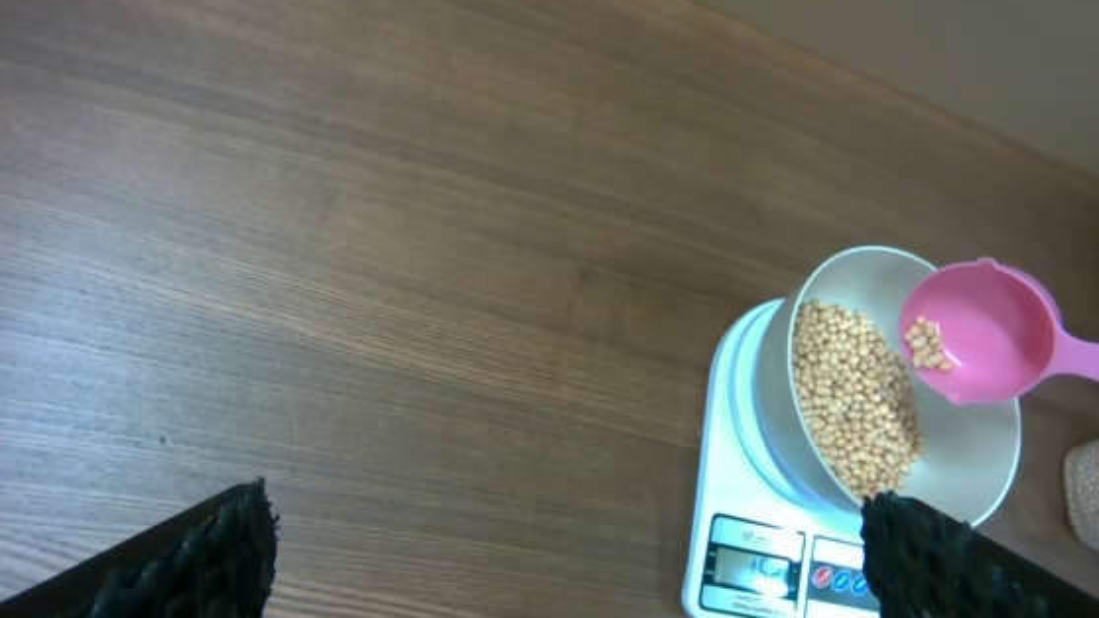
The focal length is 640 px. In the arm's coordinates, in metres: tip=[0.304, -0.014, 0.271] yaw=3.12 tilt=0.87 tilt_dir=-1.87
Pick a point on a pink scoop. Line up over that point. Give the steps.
Pink scoop: pixel (1009, 347)
Spot straight below the gripper: (424, 538)
Error right in the image: about 0.276 m
Error up in the image: about 0.094 m
Image right, in the arm's axes = (cos(yaw), sin(yaw)) = (cos(3.12), sin(3.12)) = (-1.000, 0.022)
Image up, in the arm's axes = (-sin(yaw), cos(yaw)) = (-0.022, -1.000)
Move = error right * image right + error up * image up = 0.276 * (-1.000, 0.022) + 0.094 * (-0.022, -1.000) = (-0.278, -0.088) m
Target = tip + move = (0.304, -0.014) + (-0.278, -0.088) = (0.026, -0.102) m
Distance to move = sqrt((-0.278)^2 + (-0.088)^2) = 0.292 m
Lined up before moving (within 0.02 m)? 0.292 >= 0.02, so no
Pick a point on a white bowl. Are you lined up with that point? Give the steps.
White bowl: pixel (869, 276)
Spot straight below the gripper: (424, 538)
Error right in the image: about 0.260 m
Error up in the image: about 0.160 m
Image right, in the arm's axes = (cos(yaw), sin(yaw)) = (cos(3.12), sin(3.12)) = (-1.000, 0.022)
Image up, in the arm's axes = (-sin(yaw), cos(yaw)) = (-0.022, -1.000)
Move = error right * image right + error up * image up = 0.260 * (-1.000, 0.022) + 0.160 * (-0.022, -1.000) = (-0.264, -0.154) m
Target = tip + move = (0.304, -0.014) + (-0.264, -0.154) = (0.040, -0.168) m
Distance to move = sqrt((-0.264)^2 + (-0.154)^2) = 0.306 m
Lined up (within 0.02 m)? 0.306 >= 0.02, so no
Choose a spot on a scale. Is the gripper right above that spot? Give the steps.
Scale: pixel (773, 581)
Spot straight below the gripper: (424, 538)
Error right in the image: about 0.209 m
Error up in the image: about -0.024 m
Image right, in the arm's axes = (cos(yaw), sin(yaw)) = (cos(3.12), sin(3.12)) = (-1.000, 0.022)
Image up, in the arm's axes = (-sin(yaw), cos(yaw)) = (-0.022, -1.000)
Move = error right * image right + error up * image up = 0.209 * (-1.000, 0.022) + (-0.024) * (-0.022, -1.000) = (-0.208, 0.029) m
Target = tip + move = (0.304, -0.014) + (-0.208, 0.029) = (0.096, 0.015) m
Distance to move = sqrt((-0.208)^2 + 0.029^2) = 0.210 m
Lined up (within 0.02 m)? 0.210 >= 0.02, so no
